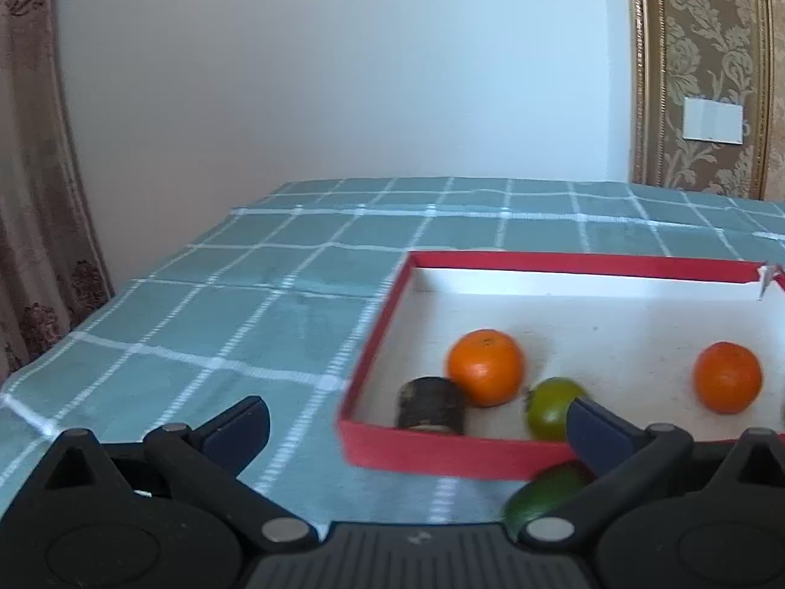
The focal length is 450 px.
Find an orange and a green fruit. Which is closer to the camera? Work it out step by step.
Orange: pixel (486, 362), depth ≈ 22.8 cm
Green fruit: pixel (546, 405), depth ≈ 20.1 cm
Depths: 20.1 < 22.8
Closer to the camera: green fruit
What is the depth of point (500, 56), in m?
0.785
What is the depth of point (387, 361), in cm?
27.6
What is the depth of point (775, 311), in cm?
28.7
